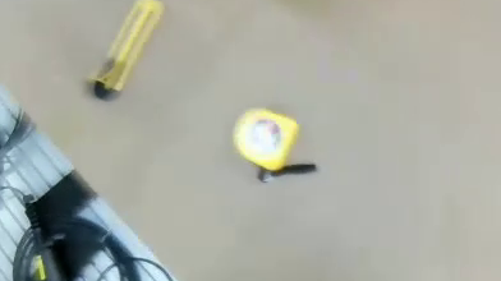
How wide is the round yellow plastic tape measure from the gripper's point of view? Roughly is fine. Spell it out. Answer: sixty-six millimetres
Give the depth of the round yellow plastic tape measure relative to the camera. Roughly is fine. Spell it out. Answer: four hundred ninety-six millimetres
